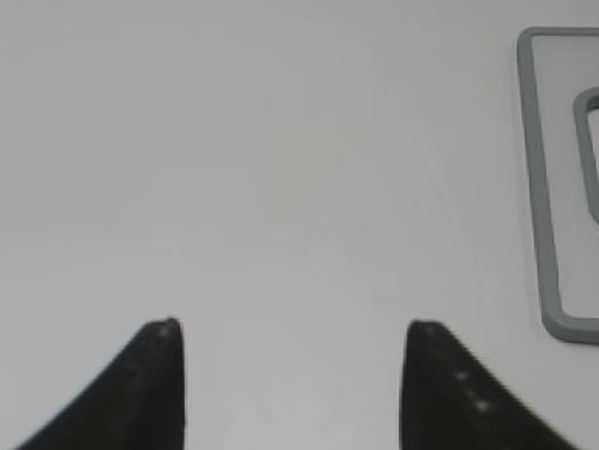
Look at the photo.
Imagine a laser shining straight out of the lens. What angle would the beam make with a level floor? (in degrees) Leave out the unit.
53
